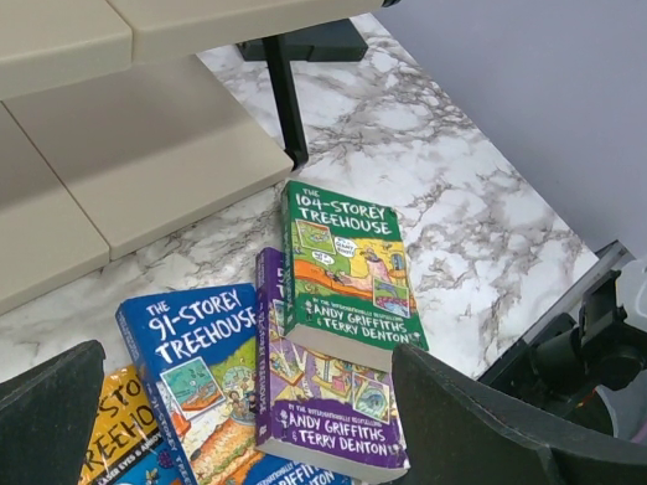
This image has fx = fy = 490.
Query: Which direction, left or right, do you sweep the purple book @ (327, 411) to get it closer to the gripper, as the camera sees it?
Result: left
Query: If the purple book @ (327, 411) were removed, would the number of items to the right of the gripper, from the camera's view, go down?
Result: yes
